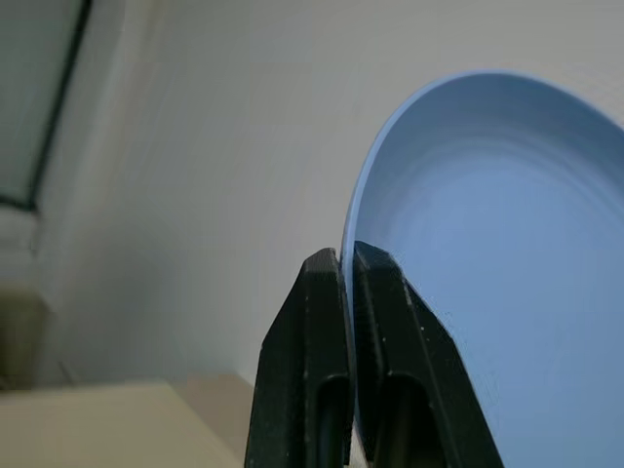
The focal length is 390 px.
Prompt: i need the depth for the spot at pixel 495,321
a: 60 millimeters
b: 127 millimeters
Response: b

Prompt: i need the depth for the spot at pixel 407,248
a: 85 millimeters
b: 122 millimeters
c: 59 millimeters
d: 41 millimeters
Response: b

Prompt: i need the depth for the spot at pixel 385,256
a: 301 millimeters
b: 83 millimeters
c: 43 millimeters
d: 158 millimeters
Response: b

